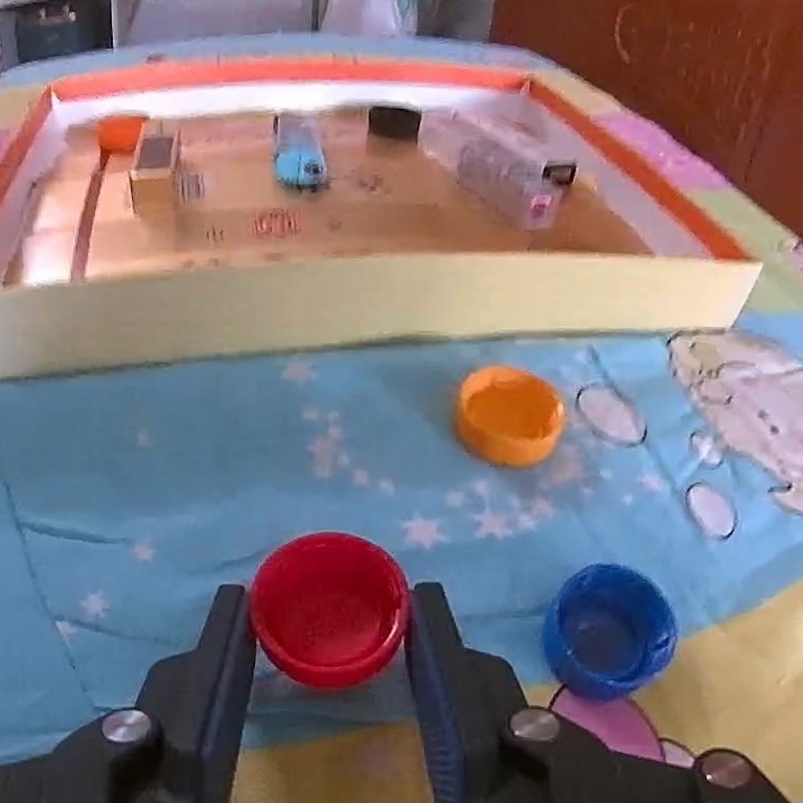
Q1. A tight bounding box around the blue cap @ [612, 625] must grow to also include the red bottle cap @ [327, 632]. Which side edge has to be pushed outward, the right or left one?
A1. Left.

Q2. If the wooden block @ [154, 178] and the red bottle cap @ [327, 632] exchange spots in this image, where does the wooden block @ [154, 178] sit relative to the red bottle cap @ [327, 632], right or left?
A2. Right.

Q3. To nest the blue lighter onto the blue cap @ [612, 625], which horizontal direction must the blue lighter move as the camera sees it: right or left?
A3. Right.

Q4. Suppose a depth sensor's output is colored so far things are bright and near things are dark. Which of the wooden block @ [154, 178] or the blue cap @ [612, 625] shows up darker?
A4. The blue cap.

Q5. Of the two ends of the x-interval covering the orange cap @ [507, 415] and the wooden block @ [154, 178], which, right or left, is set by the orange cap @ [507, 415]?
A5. Right.

